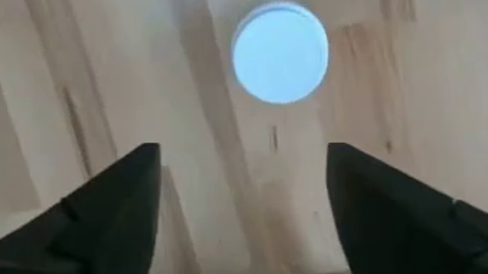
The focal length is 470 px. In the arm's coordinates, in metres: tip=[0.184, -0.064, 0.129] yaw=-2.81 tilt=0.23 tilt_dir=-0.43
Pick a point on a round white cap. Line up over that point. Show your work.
Round white cap: at (280, 46)
Where the gripper would land: (267, 101)
Gap right in the picture ≈ 0.004 m
Gap up in the picture ≈ 0.021 m
Picture right, in the arm's axes = (cos(yaw), sin(yaw)) = (cos(-2.81), sin(-2.81)) = (-0.946, -0.326)
Picture up, in the arm's axes = (-sin(yaw), cos(yaw)) = (0.326, -0.946)
Move = gap right · picture right + gap up · picture up = 0.004 · (-0.946, -0.326) + 0.021 · (0.326, -0.946) = (0.003, -0.021) m
New position = tip + move = (0.184, -0.064) + (0.003, -0.021) = (0.187, -0.085) m
Length of the move = √(0.003² + (-0.021)²) = 0.021 m
Already lined up (within 0.02 m)? 0.021 ≥ 0.02, so no
